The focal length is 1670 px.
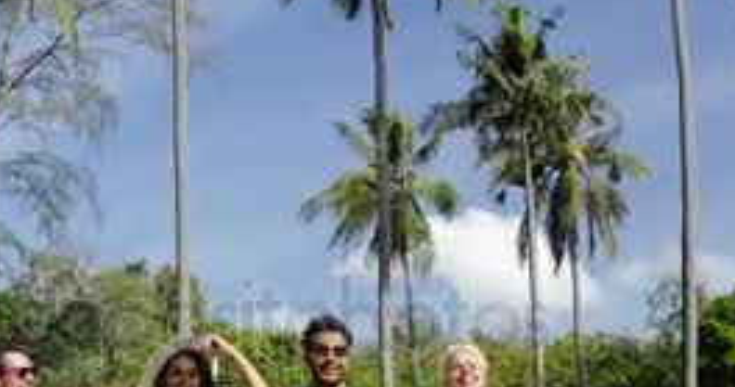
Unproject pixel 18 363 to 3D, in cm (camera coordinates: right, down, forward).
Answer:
(-134, 65, 637)

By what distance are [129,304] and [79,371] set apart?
199cm

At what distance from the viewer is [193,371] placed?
6.29 meters

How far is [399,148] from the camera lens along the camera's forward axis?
42.6m

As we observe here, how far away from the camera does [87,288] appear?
33.2 m

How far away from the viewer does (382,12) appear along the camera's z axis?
102 ft

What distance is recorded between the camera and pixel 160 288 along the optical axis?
37.3m

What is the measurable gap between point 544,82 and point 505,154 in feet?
6.79

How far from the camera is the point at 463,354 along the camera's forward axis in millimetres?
6810

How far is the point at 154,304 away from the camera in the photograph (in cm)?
3518

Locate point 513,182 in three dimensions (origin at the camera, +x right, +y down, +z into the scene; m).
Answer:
(3.39, -0.26, 39.12)

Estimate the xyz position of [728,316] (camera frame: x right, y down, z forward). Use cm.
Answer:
(864, 293, 4078)

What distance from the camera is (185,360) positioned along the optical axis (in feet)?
20.6
